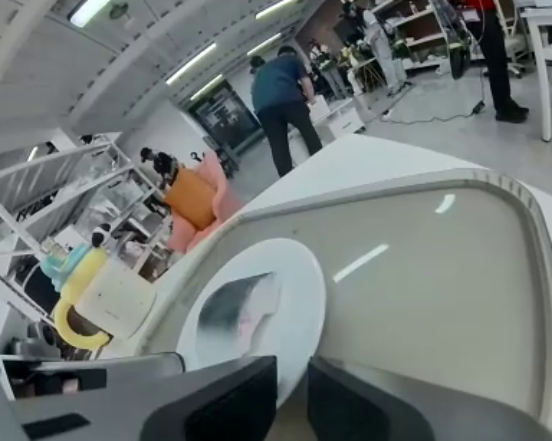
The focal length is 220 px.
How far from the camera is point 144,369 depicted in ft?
0.40

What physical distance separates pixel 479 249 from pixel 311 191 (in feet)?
0.67

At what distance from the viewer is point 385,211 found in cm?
16.6

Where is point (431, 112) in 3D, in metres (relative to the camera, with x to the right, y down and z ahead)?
(1.565, -1.172, 1.852)

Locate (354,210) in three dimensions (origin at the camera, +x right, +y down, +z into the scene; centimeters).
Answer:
(7.2, -1.0, 19.2)

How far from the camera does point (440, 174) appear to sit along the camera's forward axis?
154 millimetres

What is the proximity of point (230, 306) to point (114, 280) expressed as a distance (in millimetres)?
274

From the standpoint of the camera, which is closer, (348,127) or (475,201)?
(475,201)

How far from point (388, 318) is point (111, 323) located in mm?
403

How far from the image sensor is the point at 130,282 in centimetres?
32.6

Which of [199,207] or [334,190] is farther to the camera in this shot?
[199,207]

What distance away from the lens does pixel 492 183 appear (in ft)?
0.39

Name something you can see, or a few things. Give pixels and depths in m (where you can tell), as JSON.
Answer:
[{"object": "plate", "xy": [298, 282]}, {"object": "bare tray", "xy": [453, 275], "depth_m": 0.095}]

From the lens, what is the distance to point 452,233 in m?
0.11

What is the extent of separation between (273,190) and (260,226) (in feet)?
0.32

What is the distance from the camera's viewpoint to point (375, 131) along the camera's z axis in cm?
223.7

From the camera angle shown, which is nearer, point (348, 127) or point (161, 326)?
point (161, 326)

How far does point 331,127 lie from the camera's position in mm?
2439
